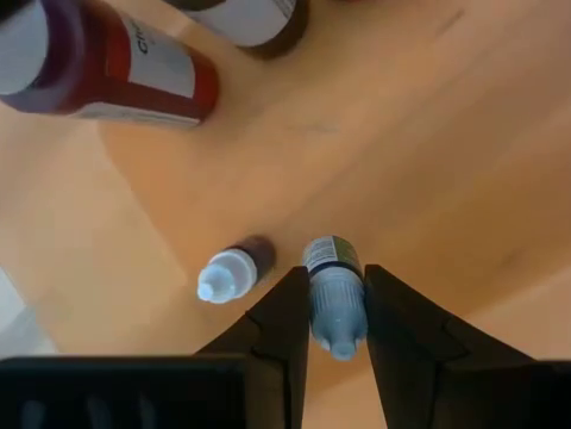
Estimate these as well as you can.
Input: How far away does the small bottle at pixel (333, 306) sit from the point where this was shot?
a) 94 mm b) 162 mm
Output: a
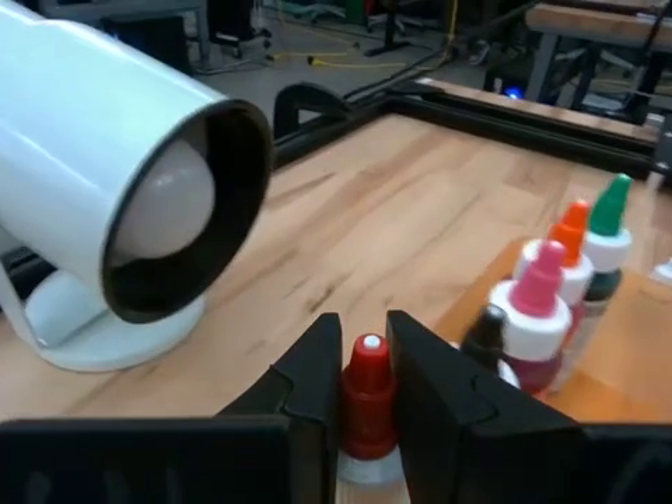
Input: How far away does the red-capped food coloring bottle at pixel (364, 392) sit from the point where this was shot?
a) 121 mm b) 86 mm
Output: b
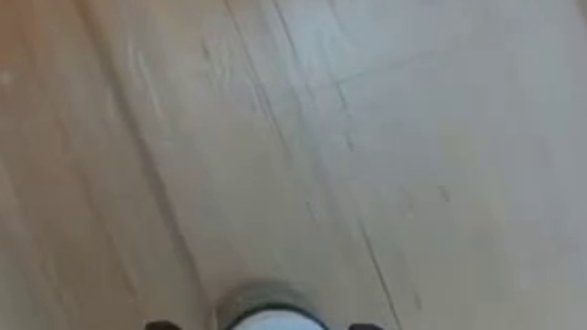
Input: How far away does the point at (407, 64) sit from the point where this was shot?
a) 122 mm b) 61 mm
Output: a
